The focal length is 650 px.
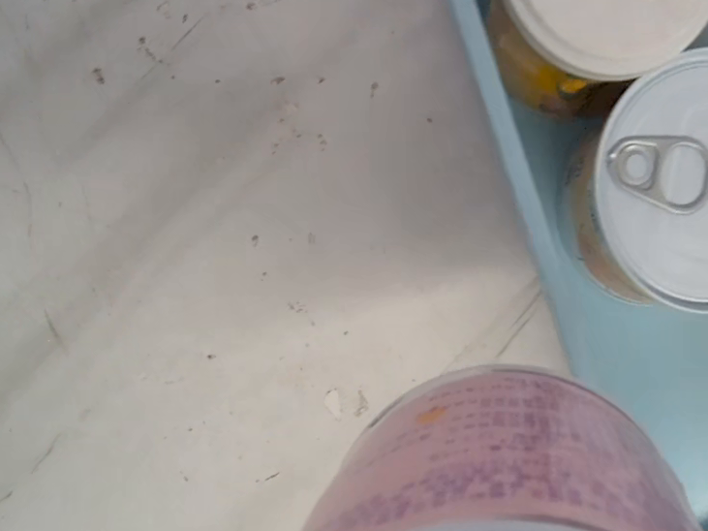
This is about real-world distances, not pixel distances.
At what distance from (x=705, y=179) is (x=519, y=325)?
0.303ft

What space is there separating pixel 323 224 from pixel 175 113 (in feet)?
0.215

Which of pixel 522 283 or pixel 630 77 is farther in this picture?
pixel 522 283

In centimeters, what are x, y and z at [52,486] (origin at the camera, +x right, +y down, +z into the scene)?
(-11.2, 8.2, 28.0)

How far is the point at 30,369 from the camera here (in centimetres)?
28.2

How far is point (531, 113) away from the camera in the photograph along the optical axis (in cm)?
24.9

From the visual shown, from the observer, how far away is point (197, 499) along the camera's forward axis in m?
0.272

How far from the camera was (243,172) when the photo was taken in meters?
0.270

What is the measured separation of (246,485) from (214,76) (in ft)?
0.483

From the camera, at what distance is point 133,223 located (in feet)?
0.907

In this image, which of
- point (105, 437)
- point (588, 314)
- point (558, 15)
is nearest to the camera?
point (558, 15)

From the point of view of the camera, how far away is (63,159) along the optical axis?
11.05 inches

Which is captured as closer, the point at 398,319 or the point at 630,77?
the point at 630,77

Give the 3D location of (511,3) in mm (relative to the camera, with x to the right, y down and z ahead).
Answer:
(45, -68, 185)

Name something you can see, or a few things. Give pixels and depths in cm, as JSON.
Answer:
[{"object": "pink tin", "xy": [480, 494], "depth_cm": 7.2}]

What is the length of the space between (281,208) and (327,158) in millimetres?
25

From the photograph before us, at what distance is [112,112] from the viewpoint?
27.8cm

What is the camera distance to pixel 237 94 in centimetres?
27.1
